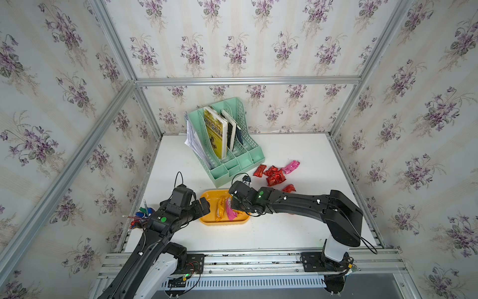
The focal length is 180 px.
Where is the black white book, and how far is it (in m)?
(231, 124), 0.982 m
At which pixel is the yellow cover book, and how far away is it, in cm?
(217, 126), 94.6 cm
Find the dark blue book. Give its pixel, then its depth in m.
(239, 136), 1.058 m
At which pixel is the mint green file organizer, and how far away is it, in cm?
(222, 130), 93.1 cm
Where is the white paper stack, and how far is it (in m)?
(191, 140), 0.796 m
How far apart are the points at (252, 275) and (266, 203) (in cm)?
36.3
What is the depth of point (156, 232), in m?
0.50
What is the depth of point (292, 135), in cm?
125.7
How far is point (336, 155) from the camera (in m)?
1.16
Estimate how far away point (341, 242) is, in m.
0.48
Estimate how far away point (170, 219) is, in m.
0.53
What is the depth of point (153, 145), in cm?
122.3
